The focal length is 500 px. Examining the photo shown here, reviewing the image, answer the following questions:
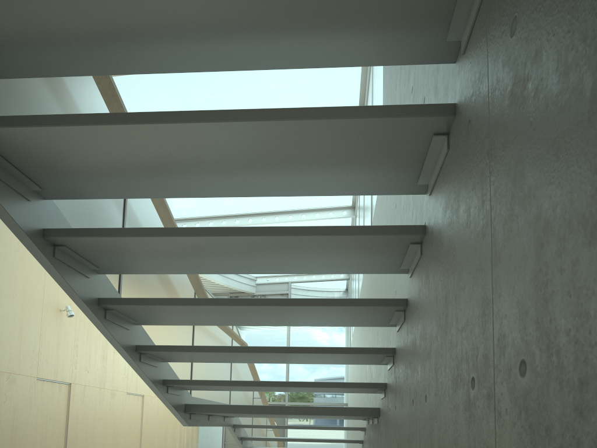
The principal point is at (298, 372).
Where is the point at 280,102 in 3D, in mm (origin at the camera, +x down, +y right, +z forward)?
(-3881, -264, 7124)

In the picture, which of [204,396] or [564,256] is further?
[204,396]

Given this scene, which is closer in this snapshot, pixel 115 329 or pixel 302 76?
pixel 115 329

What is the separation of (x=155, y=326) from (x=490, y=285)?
2616mm

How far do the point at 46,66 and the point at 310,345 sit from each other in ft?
47.3

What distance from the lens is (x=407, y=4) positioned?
4.02ft

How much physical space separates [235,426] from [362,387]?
272cm

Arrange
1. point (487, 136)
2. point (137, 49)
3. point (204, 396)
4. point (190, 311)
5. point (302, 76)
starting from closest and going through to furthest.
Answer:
point (487, 136)
point (137, 49)
point (190, 311)
point (204, 396)
point (302, 76)

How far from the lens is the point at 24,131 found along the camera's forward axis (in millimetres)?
1530

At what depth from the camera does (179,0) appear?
1229 millimetres

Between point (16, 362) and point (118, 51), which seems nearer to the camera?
point (118, 51)

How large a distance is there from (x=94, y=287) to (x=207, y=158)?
1.07 m

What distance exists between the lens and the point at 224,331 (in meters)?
4.87

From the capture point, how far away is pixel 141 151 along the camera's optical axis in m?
1.63

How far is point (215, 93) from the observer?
6.85m

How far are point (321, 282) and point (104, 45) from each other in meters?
14.8

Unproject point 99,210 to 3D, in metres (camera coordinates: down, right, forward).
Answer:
(-0.81, -1.00, 2.50)

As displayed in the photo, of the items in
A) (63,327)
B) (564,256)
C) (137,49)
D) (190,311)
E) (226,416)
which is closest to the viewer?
(564,256)

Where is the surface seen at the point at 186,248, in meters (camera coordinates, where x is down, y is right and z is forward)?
(-0.52, -0.47, 2.08)

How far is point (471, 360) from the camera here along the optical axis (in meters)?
1.20

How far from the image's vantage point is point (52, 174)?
179 cm

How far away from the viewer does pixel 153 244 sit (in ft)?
6.66

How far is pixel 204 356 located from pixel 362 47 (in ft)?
6.64
